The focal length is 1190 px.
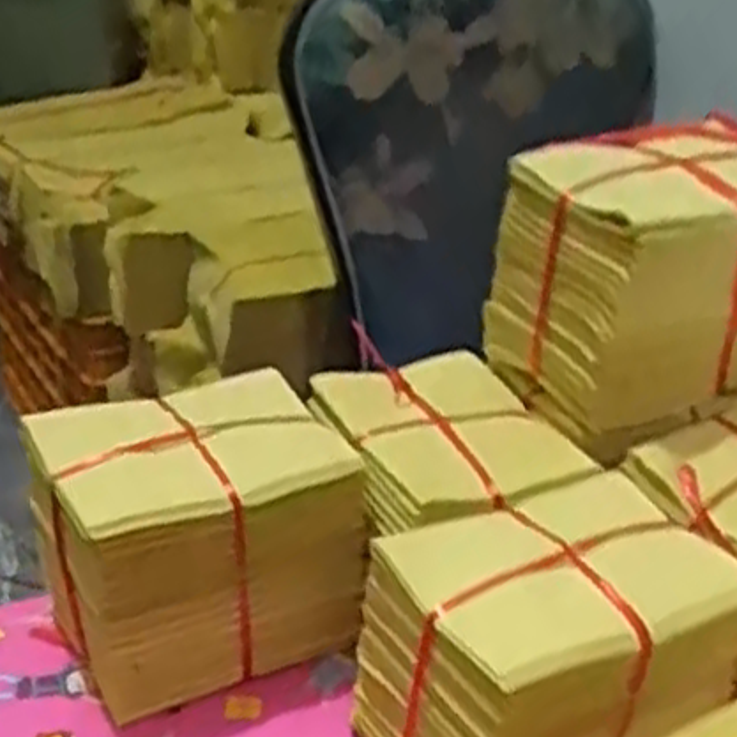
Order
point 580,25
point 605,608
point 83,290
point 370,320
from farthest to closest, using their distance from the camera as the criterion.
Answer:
point 83,290, point 370,320, point 580,25, point 605,608

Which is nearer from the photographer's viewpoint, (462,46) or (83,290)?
(462,46)

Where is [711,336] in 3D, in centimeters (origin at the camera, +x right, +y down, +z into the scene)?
(19.3, -1.7, 68.5)

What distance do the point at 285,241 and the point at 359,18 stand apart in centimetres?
32.7

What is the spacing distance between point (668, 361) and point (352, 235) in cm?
73.8

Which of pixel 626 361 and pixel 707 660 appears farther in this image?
pixel 626 361

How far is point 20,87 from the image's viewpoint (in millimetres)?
2143

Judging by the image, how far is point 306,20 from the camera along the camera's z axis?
4.113ft

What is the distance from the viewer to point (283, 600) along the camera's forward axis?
66.2 centimetres

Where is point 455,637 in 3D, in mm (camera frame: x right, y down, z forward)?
(40, 124, 543)

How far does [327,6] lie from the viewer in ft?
4.100

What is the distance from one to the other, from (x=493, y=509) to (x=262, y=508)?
12.4 cm

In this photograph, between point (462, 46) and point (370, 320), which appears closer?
point (462, 46)

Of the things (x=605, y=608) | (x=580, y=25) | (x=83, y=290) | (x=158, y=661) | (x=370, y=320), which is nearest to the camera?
(x=605, y=608)

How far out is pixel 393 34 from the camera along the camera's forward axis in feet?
4.251

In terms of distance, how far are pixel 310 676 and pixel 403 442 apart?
147 millimetres

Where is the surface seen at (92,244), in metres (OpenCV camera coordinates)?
(-0.416, -0.185, 1.811)

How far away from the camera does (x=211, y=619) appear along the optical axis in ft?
2.095

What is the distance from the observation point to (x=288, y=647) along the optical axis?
679 millimetres

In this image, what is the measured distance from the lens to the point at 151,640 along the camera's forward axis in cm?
63.0

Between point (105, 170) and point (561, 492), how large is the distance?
4.784ft

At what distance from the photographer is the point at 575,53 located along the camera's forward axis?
130.6cm

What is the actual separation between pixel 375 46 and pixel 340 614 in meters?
0.775
